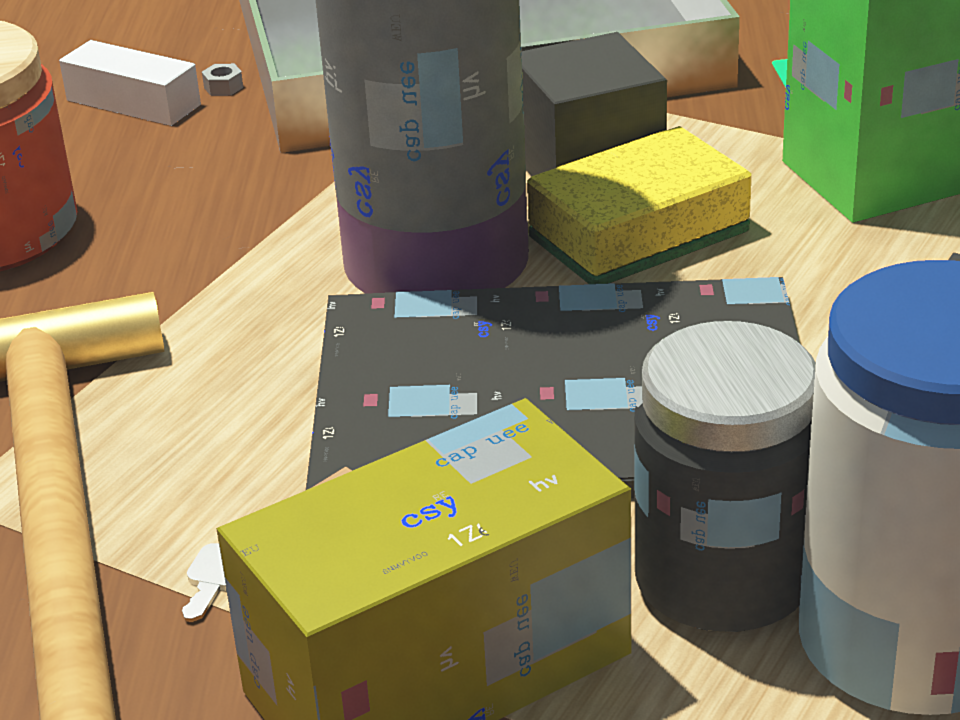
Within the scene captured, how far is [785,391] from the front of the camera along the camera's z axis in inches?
25.01

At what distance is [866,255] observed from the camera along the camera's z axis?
88.4 cm

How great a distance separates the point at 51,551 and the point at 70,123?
393 millimetres

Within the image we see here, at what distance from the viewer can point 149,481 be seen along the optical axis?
770 mm

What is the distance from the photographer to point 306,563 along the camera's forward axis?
0.61m

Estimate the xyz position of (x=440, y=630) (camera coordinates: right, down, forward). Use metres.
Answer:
(-0.013, 0.087, 0.614)

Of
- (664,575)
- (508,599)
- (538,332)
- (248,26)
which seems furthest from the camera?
(248,26)

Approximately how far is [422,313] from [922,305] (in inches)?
11.54

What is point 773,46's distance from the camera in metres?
1.07

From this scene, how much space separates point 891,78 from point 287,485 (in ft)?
1.10

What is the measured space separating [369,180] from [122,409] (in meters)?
0.15

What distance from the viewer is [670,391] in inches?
25.13

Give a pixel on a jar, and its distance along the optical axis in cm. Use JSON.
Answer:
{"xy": [722, 475], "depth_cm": 63.5}

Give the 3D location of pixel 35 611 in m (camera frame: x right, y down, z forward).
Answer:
(-0.158, 0.090, 0.678)

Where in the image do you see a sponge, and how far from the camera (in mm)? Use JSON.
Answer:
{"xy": [638, 205], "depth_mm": 866}

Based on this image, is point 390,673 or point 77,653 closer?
point 390,673

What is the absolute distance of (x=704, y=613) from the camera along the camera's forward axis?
67.2 cm

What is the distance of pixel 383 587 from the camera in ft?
1.96

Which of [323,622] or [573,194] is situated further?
[573,194]
